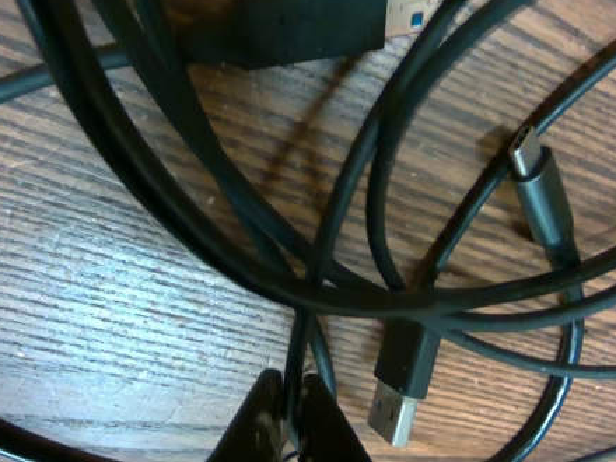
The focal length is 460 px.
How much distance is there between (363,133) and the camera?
3.81 inches

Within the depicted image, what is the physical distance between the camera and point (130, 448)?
0.412 ft

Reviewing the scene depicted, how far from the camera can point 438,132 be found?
10.1 centimetres

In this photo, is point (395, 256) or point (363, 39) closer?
point (363, 39)

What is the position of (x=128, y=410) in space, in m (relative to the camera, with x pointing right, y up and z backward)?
(-0.048, -0.048, -0.120)

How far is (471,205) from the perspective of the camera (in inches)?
4.23

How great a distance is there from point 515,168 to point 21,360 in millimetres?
123

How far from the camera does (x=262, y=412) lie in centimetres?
7.2

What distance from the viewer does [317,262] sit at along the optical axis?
0.103m

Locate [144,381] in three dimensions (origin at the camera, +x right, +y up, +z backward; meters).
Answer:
(-0.043, -0.039, -0.117)

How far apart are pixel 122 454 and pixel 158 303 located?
2.05 inches

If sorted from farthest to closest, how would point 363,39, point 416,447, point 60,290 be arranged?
point 416,447
point 60,290
point 363,39

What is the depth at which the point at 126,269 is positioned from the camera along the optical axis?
103 millimetres

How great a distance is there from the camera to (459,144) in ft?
0.338

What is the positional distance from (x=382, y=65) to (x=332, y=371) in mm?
77

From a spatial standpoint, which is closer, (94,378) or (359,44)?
(359,44)

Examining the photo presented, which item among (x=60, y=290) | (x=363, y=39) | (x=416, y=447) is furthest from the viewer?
(x=416, y=447)

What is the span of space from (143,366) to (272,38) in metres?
0.085

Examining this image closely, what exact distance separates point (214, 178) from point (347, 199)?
29mm

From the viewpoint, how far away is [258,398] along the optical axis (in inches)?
3.05

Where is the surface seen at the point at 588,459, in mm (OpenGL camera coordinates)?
(97, -79, -158)

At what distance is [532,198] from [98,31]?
3.69 inches

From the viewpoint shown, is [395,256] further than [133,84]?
Yes
